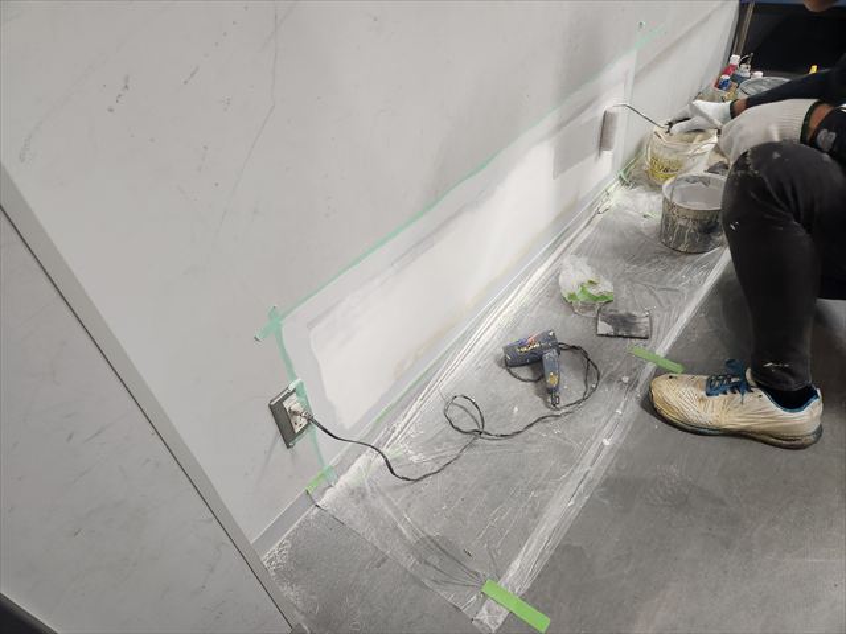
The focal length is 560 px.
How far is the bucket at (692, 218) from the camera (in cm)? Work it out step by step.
Opposite edges: (692, 173), (692, 253)
Physical size ≈ 23.1 cm
Size in the image = 253 - 173 = 80 px
Distance from the camera = focal length * physical size / size in the image = 560 * 23.1 / 80 = 161.7 cm
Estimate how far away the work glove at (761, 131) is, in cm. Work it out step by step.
Opposite edges: (718, 134), (815, 103)
Physical size ≈ 19.3 cm
Size in the image = sqrt((815 - 718)^2 + (134 - 103)^2) = 102 px
Distance from the camera = focal length * physical size / size in the image = 560 * 19.3 / 102 = 106.0 cm
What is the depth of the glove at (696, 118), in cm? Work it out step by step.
Opposite edges: (670, 122), (731, 117)
Physical size ≈ 16.8 cm
Size in the image = sqrt((731 - 670)^2 + (122 - 117)^2) = 61 px
Distance from the camera = focal length * physical size / size in the image = 560 * 16.8 / 61 = 154.2 cm
